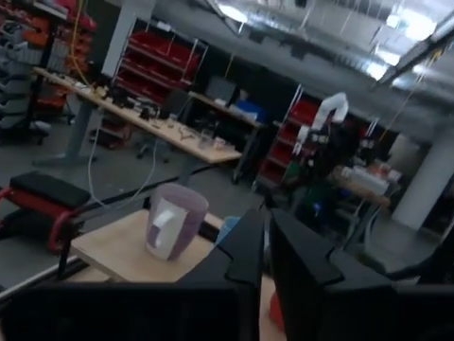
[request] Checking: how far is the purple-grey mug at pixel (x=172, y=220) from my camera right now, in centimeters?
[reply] roughly 44.9 cm
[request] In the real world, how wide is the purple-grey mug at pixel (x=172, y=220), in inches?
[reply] roughly 3.2 in
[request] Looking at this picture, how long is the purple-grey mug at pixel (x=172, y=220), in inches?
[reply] roughly 4.8 in
